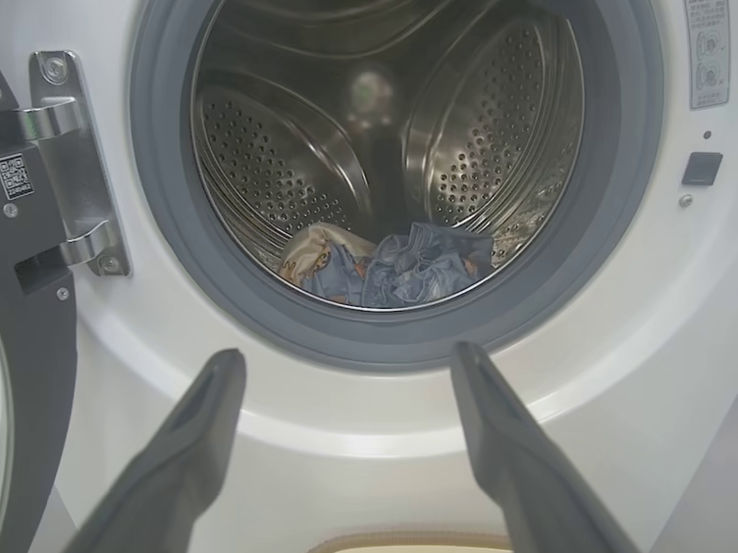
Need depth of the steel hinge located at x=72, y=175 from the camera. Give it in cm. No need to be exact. Approx. 28 centimetres
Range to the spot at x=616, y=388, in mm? Approx. 381 millimetres
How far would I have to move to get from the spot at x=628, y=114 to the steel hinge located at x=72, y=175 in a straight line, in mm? Approx. 342 millimetres
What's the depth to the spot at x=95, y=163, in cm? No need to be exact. Approx. 29 centimetres
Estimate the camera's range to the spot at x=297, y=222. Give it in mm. Approx. 688 millimetres
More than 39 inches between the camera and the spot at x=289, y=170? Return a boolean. False
